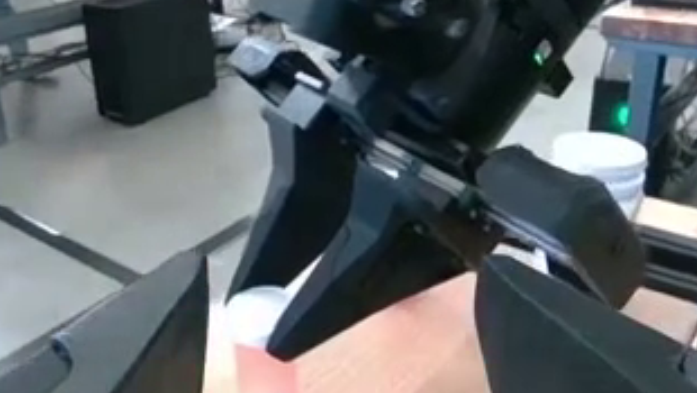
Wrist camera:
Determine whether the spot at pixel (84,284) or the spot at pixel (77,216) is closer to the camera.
The spot at pixel (84,284)
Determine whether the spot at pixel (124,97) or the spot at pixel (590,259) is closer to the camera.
The spot at pixel (590,259)
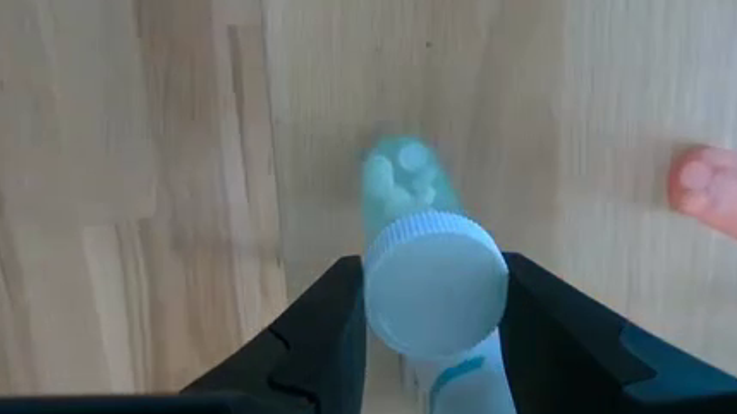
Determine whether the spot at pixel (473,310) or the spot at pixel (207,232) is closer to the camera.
The spot at pixel (473,310)
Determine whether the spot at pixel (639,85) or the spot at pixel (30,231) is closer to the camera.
The spot at pixel (639,85)
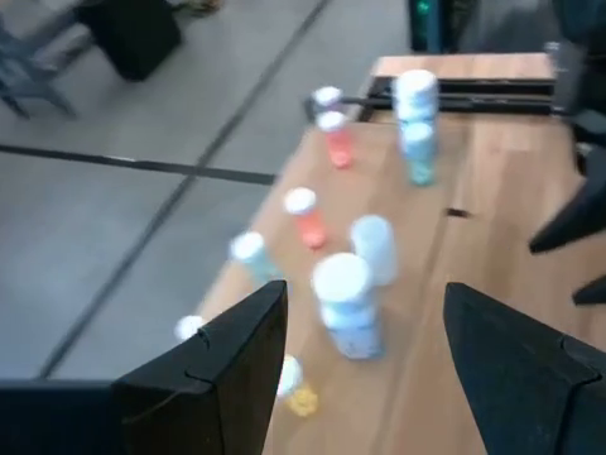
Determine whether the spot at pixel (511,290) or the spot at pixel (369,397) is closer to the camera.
The spot at pixel (369,397)
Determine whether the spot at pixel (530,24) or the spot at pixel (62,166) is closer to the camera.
The spot at pixel (530,24)
